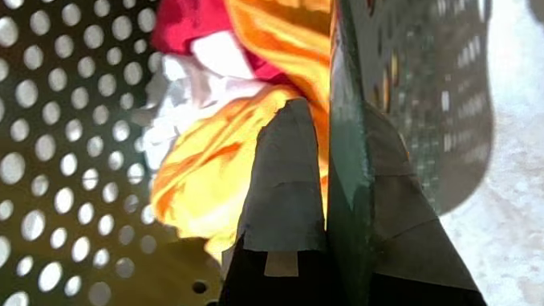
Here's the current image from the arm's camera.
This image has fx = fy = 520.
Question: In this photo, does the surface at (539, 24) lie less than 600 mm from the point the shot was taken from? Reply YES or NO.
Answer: YES.

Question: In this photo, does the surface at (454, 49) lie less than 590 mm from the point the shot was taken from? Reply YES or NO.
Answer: YES.

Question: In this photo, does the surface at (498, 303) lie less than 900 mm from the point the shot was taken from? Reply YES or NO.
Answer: YES.

